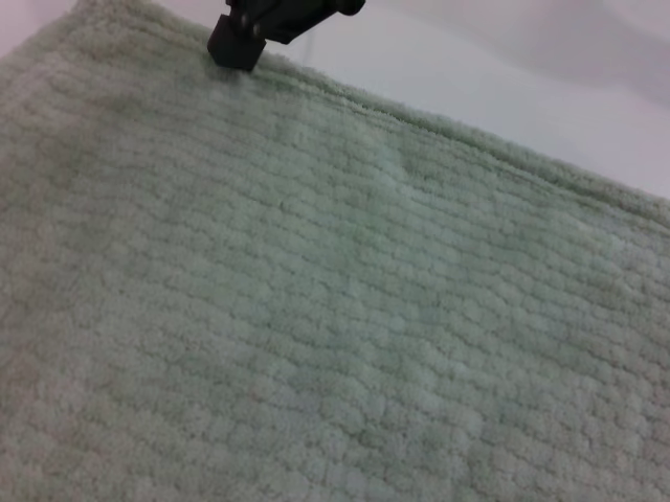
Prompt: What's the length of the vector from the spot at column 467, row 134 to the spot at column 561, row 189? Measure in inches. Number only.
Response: 2.0

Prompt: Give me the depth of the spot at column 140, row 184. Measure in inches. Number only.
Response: 10.0

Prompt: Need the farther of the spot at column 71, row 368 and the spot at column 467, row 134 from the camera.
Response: spot at column 467, row 134

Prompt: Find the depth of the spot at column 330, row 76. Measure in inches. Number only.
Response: 12.4

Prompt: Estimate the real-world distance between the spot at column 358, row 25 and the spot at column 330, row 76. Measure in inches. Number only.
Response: 2.6

